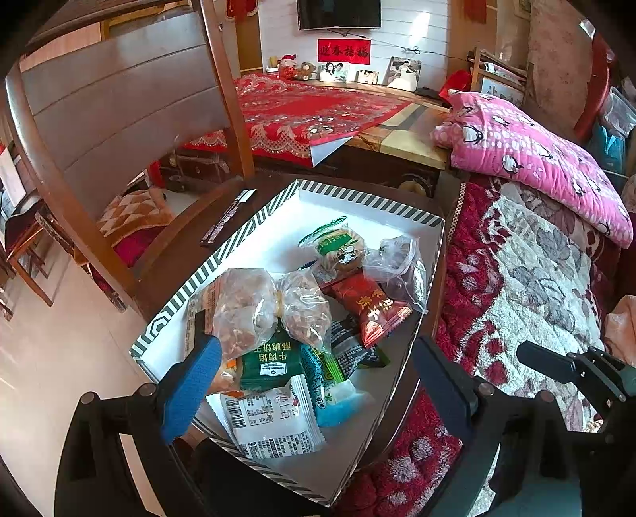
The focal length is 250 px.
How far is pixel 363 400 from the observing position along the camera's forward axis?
0.172 metres

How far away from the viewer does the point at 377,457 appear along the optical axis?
0.152 m

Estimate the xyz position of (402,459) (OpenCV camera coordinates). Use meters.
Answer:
(0.078, 0.176, 0.163)

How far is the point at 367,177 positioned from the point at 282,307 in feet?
1.790

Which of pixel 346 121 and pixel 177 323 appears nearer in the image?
pixel 177 323

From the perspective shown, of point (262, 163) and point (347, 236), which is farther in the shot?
point (262, 163)

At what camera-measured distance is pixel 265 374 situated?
0.173 meters

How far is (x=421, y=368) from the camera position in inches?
3.82

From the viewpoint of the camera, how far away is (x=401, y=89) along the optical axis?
4.797 feet

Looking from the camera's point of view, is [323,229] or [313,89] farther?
[313,89]

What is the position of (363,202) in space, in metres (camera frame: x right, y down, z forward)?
(0.065, -0.091, 0.330)

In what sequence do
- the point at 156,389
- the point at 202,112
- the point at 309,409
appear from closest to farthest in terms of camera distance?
the point at 156,389 → the point at 309,409 → the point at 202,112

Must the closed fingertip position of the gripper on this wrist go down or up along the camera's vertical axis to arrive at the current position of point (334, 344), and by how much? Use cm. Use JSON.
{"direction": "down", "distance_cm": 2.7}

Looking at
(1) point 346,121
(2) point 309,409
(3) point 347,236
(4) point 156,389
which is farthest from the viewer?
(1) point 346,121

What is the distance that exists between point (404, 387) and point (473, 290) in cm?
16.9

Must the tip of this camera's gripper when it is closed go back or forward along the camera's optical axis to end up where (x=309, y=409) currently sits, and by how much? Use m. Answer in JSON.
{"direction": "forward", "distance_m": 0.027}

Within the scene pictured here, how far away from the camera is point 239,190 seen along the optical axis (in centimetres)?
41.6

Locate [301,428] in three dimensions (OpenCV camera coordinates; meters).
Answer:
(-0.011, 0.114, 0.147)

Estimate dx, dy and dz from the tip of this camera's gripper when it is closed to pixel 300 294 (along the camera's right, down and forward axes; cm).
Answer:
(-1.3, -1.3, 6.7)

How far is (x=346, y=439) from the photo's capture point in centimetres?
15.9

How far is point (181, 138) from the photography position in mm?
306

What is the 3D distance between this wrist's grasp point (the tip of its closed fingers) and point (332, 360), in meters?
0.066

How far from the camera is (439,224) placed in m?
0.286

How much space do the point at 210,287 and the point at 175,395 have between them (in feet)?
0.564

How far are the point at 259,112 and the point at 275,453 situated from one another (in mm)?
964

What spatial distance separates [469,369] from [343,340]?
153 millimetres

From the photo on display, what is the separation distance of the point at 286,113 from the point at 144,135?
59.5 centimetres
